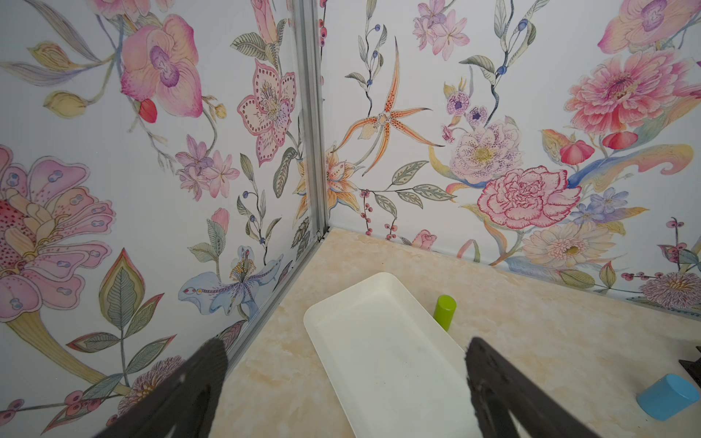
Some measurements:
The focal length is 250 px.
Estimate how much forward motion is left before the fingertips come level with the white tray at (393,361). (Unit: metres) 0.183 m.
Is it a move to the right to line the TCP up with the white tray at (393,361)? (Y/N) Y.
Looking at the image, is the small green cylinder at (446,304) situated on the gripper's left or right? Right.
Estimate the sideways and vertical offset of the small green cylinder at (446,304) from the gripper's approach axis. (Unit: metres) Right 0.162 m, then down 0.217 m.
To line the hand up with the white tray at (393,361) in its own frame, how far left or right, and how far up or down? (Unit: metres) Right 0.072 m, then down 0.280 m.
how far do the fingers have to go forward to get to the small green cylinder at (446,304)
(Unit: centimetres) 23.1 cm.
